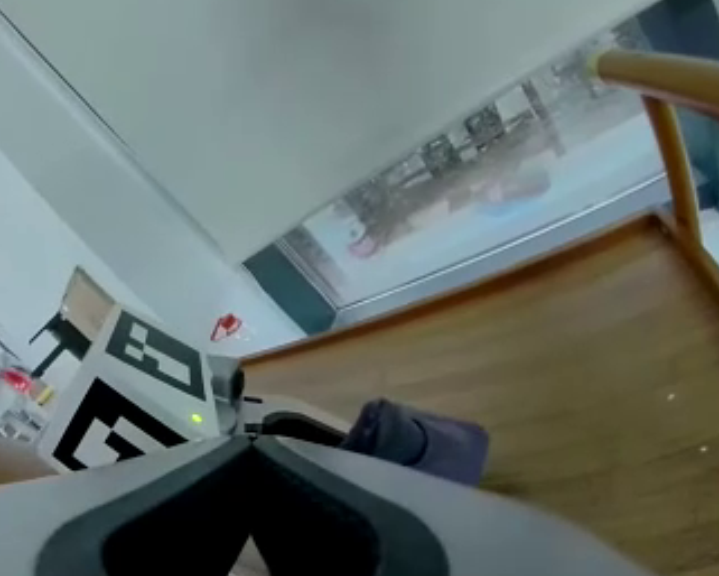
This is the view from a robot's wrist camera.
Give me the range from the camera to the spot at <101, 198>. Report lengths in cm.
~53.0 centimeters

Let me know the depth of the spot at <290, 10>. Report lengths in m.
~0.375 meters

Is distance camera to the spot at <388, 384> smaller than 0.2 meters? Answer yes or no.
No

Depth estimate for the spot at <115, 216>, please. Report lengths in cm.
~54.6 centimeters

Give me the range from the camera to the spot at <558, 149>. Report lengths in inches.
~24.5 inches

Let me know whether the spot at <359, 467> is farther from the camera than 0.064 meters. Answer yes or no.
Yes

